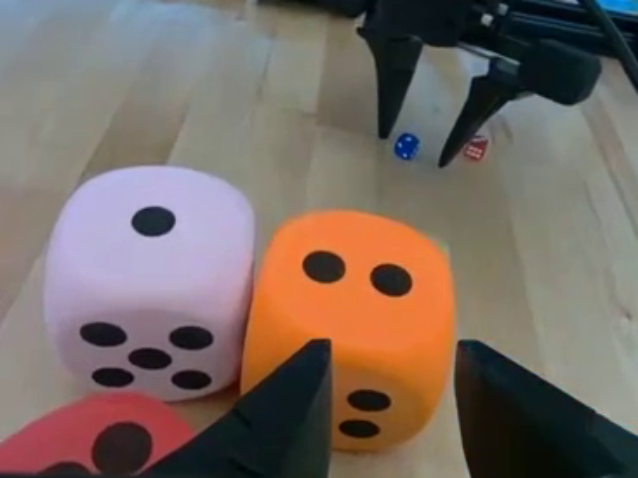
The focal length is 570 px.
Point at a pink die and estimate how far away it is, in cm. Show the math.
Position in the image: (150, 282)
Endpoints: (45, 265), (249, 294)
Apparent size = sqrt((249 - 45)^2 + (294 - 265)^2) = 206 px
Real size ≈ 7.7 cm
Depth = focal length * real size / apparent size = 570 * 7.7 / 206 = 21.3 cm
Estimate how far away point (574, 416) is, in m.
0.074
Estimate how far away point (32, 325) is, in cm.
29.4
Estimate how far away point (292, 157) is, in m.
0.433
